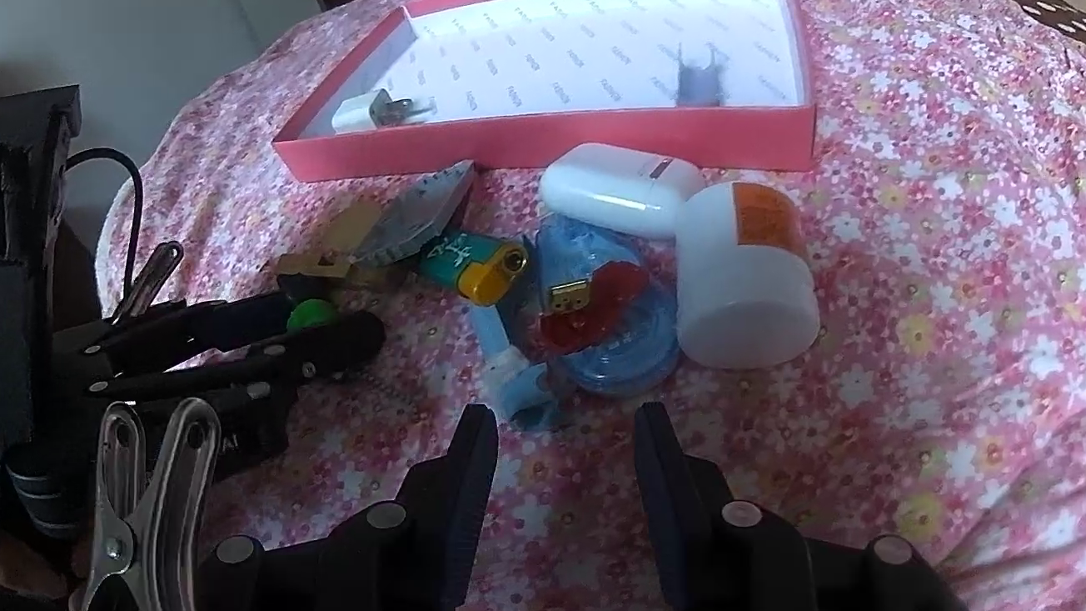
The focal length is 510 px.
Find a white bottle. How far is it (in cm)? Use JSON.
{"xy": [610, 187], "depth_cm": 16.9}
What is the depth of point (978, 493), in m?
0.098
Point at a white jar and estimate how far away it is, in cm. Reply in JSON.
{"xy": [744, 277], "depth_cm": 12.5}
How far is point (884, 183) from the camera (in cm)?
17.1
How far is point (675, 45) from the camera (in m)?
0.259
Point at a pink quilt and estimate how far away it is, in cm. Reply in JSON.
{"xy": [999, 398], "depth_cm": 11.0}
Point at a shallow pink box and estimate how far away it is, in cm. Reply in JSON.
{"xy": [597, 32], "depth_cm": 28.8}
